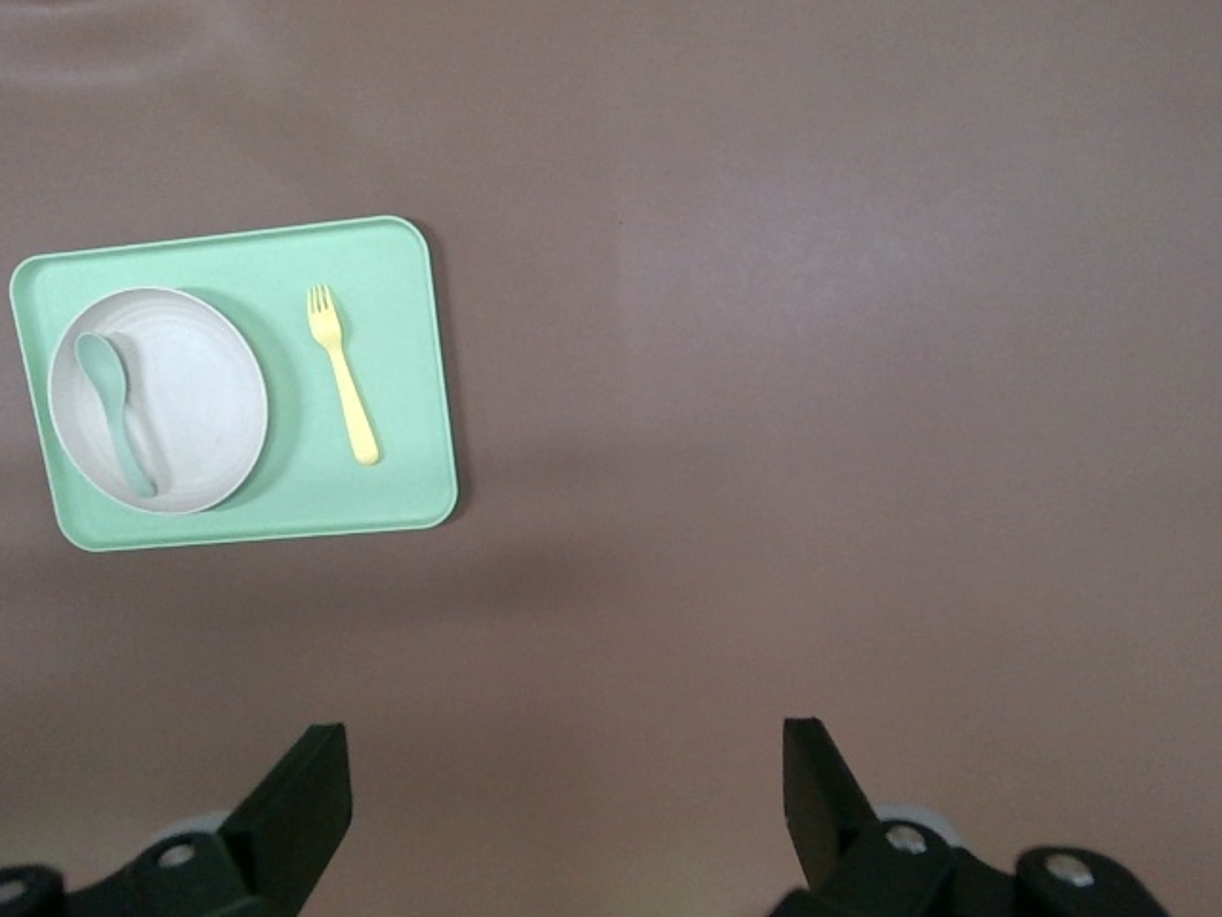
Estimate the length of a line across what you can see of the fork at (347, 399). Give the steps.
Physical span ≈ 15.8 cm
Edge pixels: (313, 286), (367, 464)
Span in the image = √((367 - 313)² + (464 - 286)²) = 186 px
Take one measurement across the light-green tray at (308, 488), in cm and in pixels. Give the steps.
Physical span ≈ 26.6 cm
Edge pixels: (216, 237), (251, 538)
Span in the image = √((251 - 216)² + (538 - 237)²) = 303 px
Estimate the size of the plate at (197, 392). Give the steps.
Physical span ≈ 20.0 cm
Edge pixels: (157, 287), (157, 512)
Span in the image = 512 - 287 = 225 px
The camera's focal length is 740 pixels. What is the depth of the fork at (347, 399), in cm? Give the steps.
Depth = focal length × physical span / span in the image = 740 × 15.8 / 186 = 62.9 cm
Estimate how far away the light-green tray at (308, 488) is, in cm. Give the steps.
Depth = focal length × physical span / span in the image = 740 × 26.6 / 303 = 65.0 cm
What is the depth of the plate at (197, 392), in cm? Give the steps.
Depth = focal length × physical span / span in the image = 740 × 20.0 / 225 = 65.8 cm
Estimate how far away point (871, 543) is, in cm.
62.6
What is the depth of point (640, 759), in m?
0.675
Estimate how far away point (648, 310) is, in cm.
61.1
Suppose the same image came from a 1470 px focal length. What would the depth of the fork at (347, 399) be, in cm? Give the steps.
Depth = focal length × physical span / span in the image = 1470 × 15.8 / 186 = 124.9 cm
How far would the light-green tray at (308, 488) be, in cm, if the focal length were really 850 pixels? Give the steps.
Depth = focal length × physical span / span in the image = 850 × 26.6 / 303 = 74.6 cm
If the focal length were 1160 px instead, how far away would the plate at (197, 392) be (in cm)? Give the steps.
Depth = focal length × physical span / span in the image = 1160 × 20.0 / 225 = 103.1 cm
